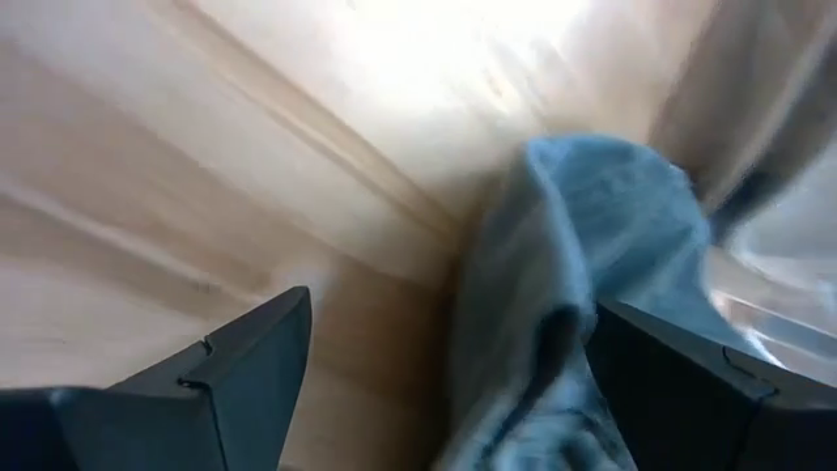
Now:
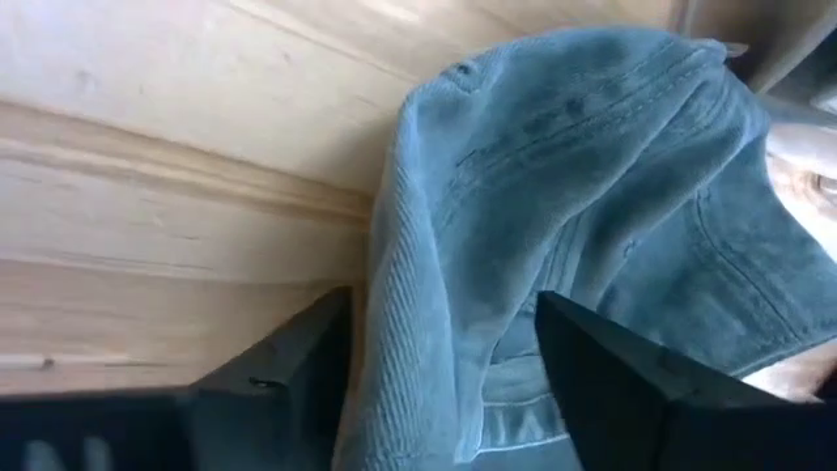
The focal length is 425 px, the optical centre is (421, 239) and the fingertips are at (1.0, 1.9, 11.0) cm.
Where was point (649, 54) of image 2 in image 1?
[648, 162]
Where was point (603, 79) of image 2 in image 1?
[623, 170]
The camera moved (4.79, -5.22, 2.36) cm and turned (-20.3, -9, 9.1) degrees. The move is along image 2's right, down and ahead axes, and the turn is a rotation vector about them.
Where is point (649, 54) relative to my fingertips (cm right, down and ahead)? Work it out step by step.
Match in image 1: (648, 162)
Lens distortion: small
Without the rotation = (648, 162) rotated by (20.3, 9, -9.1) degrees = (759, -88)
Shift in y = -88 - 54 = -142 px
Pixels from centre = -88 - 239 = -327 px
Depth = (focal length × move down - pixels from centre × move ahead) / shift = (425 × (-5.22) - (-327) × 2.36) / (-142) = (-2218.5 - (-771.72)) / (-142) = -1446.78 / (-142) = 10.2 cm
Right of the camera = (x - centre x) × depth / focal length = (649 - 421) × 10.2 / 425 = 5.5 cm
Down from the camera = (y - centre y) × depth / focal length = (54 - 239) × 10.2 / 425 = -4.4 cm
From the fingertips = (right, down, depth) - fingertips = (5.5, -4.4, 10.2) - (1.0, 1.9, 11.0) = (4.5, -6.3, -0.8) cm
Would the fingertips close on that exact spot? no
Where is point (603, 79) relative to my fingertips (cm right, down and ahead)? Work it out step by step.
Match in image 1: (623, 170)
Lens distortion: small
Without the rotation = (623, 170) rotated by (20.3, 9, -9.1) degrees = (723, -67)
Shift in y = -67 - 79 = -146 px
Pixels from centre = -67 - 239 = -306 px
Depth = (focal length × move down - pixels from centre × move ahead) / shift = (425 × (-5.22) - (-306) × 2.36) / (-146) = (-2218.5 - (-722.16)) / (-146) = -1496.34 / (-146) = 10.2 cm
Right of the camera = (x - centre x) × depth / focal length = (603 - 421) × 10.2 / 425 = 4.4 cm
Down from the camera = (y - centre y) × depth / focal length = (79 - 239) × 10.2 / 425 = -3.8 cm
From the fingertips = (right, down, depth) - fingertips = (4.4, -3.8, 10.2) - (1.0, 1.9, 11.0) = (3.4, -5.7, -0.8) cm
Would the fingertips close on that exact spot? no
